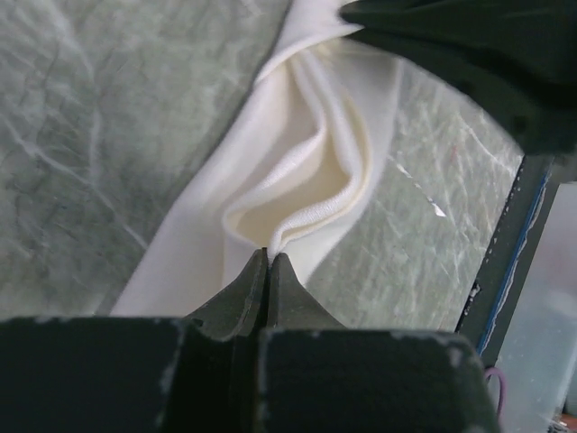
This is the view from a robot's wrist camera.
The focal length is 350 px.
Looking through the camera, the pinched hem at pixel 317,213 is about 17 centimeters away.
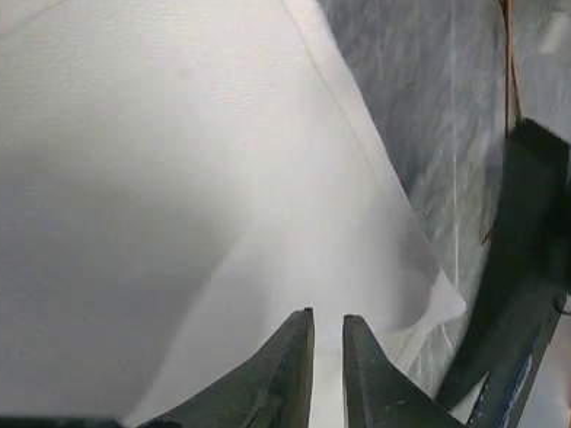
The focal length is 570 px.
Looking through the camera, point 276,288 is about 20 centimeters away.
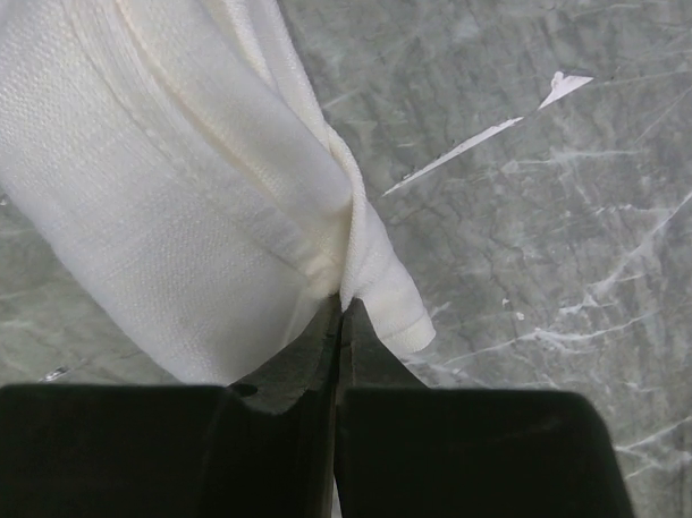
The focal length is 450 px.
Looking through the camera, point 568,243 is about 19 centimeters away.
